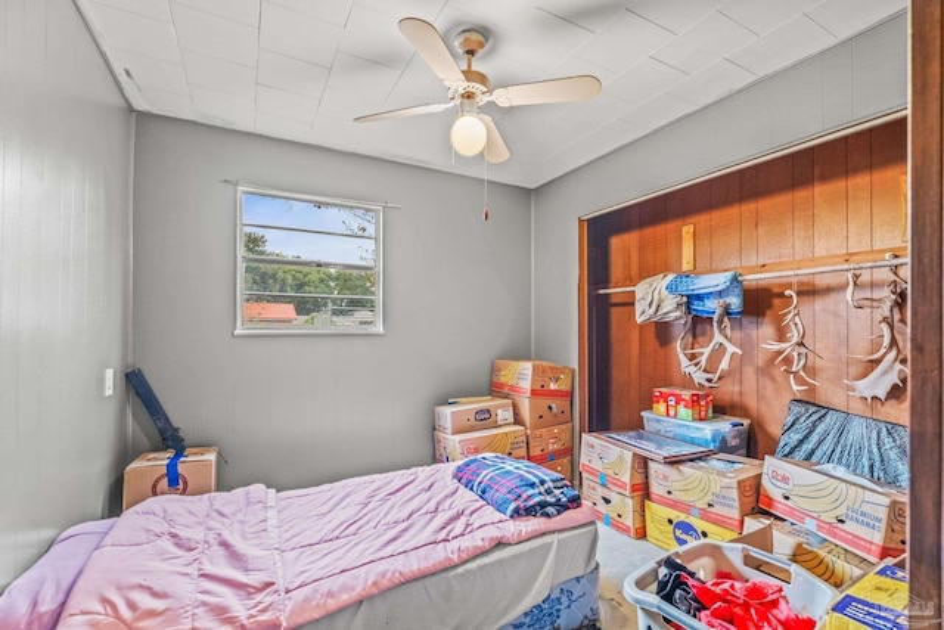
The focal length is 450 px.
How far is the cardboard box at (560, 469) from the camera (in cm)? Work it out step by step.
Edges: (539, 463), (572, 463)
Actual size ≈ 27.8 cm
Size in the image = 572 - 539 = 33 px
Depth = focal length · actual size / size in the image = 450 · 27.8 / 33 = 379.1 cm
